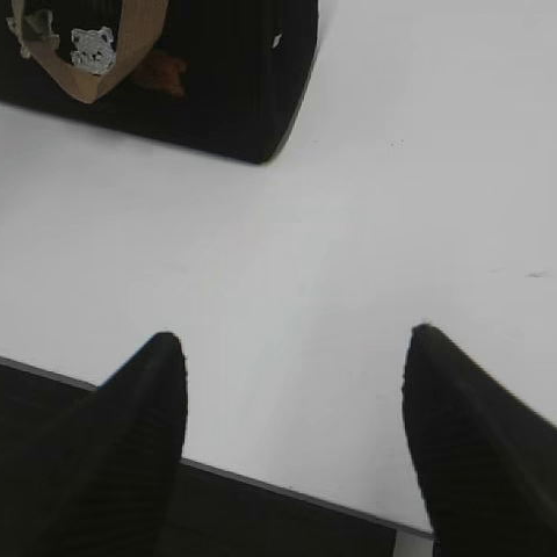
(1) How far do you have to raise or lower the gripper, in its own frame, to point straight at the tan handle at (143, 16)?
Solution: The gripper should go 0.062 meters up.
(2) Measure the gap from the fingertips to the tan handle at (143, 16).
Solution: 0.306 meters from the fingertips.
